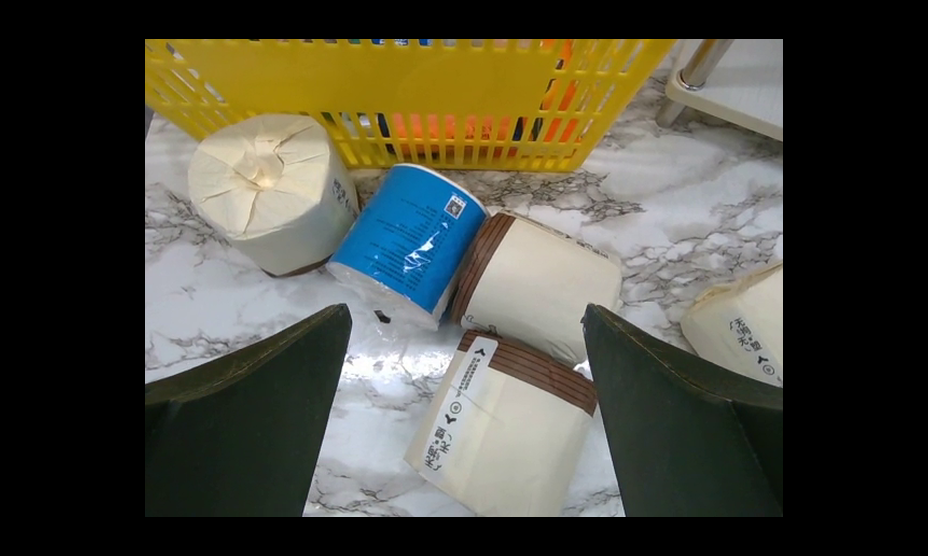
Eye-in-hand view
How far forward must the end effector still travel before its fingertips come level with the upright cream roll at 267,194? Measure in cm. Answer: About 16.6 cm
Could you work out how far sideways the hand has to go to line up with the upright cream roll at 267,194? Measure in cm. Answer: Left by 15.9 cm
